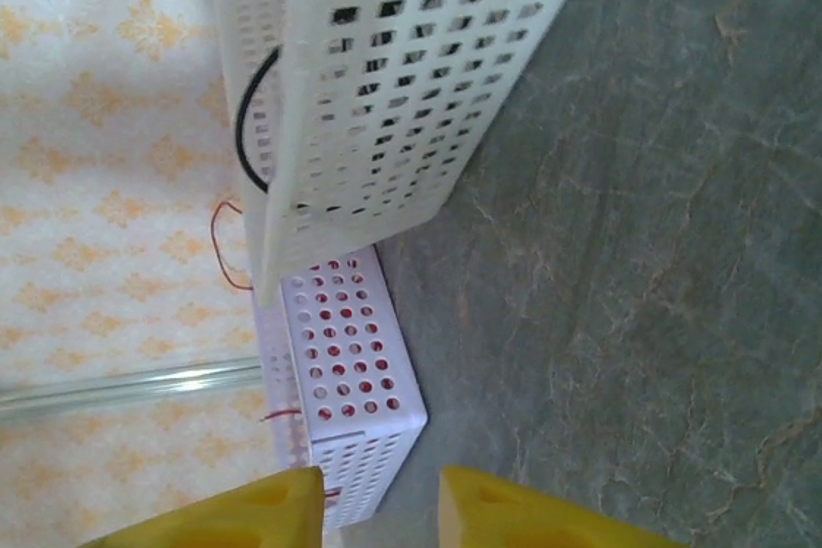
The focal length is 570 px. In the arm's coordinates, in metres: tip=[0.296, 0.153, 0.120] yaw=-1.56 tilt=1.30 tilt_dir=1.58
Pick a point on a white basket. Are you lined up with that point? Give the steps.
White basket: pixel (337, 365)
Spot straight below the gripper: right of the picture
Error right in the picture ≈ -0.249 m
Error up in the picture ≈ -0.147 m
Picture right, in the arm's axes = (cos(yaw), sin(yaw)) = (cos(-1.56), sin(-1.56)) = (0.011, -1.000)
Picture up, in the arm's axes = (-sin(yaw), cos(yaw)) = (1.000, 0.011)
Move = error right × picture right + error up × picture up = -0.249 × (0.011, -1.000) + (-0.147) × (1.000, 0.011) = (-0.150, 0.247) m
New position = tip + move = (0.296, 0.153) + (-0.150, 0.247) = (0.146, 0.400) m
Distance to move = √((-0.150)² + 0.247²) = 0.289 m
Lined up (within 0.02 m)? 0.289 ≥ 0.02, so no
